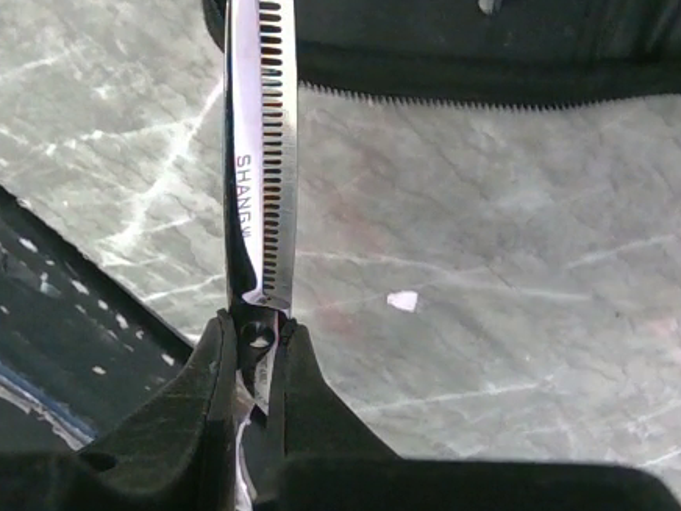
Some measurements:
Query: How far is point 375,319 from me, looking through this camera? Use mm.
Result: About 228 millimetres from the camera.
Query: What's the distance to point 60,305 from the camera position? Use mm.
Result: That's 235 millimetres.
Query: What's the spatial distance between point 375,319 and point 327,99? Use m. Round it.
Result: I get 0.08 metres.
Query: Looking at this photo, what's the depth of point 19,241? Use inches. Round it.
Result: Its depth is about 9 inches.
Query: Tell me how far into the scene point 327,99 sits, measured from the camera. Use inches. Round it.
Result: The depth is 7 inches.
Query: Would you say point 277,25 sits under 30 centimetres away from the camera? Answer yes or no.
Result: Yes
